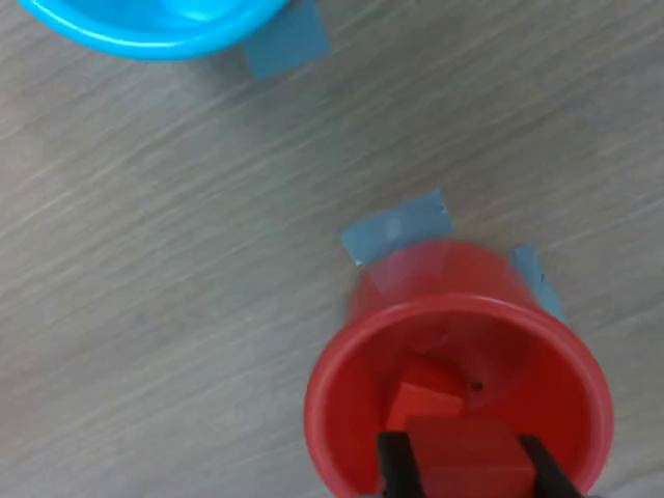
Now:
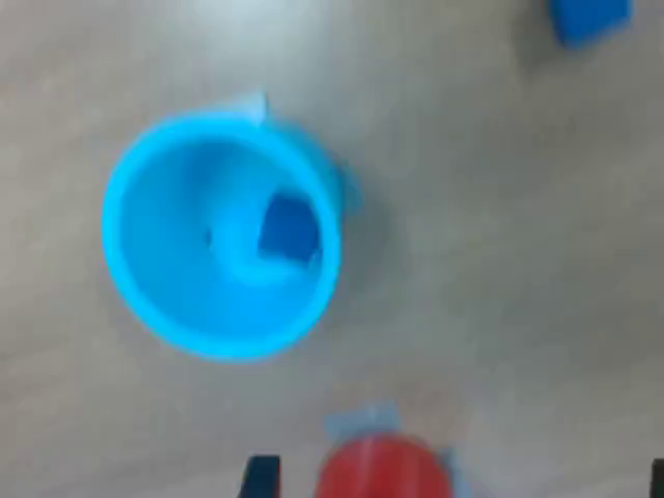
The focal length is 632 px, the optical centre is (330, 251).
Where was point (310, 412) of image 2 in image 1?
[322, 233]
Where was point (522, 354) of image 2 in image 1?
[622, 91]
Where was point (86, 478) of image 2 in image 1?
[31, 374]
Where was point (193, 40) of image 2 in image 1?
out of view
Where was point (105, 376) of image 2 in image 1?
[33, 218]
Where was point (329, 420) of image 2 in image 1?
[349, 242]
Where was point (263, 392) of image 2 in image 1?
[253, 213]
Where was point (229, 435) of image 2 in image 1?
[215, 283]
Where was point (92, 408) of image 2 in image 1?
[23, 269]
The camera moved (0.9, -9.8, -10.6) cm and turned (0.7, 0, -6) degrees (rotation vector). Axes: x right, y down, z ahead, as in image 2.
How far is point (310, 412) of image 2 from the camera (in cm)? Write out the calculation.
In image 1: (322, 233)
Lens distortion: small
Without the rotation = (322, 233) rotated by (-0.7, 0, 6) degrees = (324, 240)
Shift in y = 240 − 412 = -172 px
Pixels from centre = 240 − 251 = -11 px
Depth = (focal length × move down − pixels from centre × move ahead) ÷ shift = (632 × (-9.8) − (-11) × (-10.6)) ÷ (-172) = (-6193.6 − 116.6) ÷ (-172) = -6310.2 ÷ (-172) = 36.7 cm
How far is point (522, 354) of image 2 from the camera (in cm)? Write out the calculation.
In image 1: (622, 91)
Lens distortion: small
Without the rotation = (622, 91) rotated by (-0.7, 0, 6) degrees = (636, 130)
Shift in y = 130 − 354 = -224 px
Pixels from centre = 130 − 251 = -121 px
Depth = (focal length × move down − pixels from centre × move ahead) ÷ shift = (632 × (-9.8) − (-121) × (-10.6)) ÷ (-224) = (-6193.6 − 1282.6) ÷ (-224) = -7476.2 ÷ (-224) = 33.4 cm
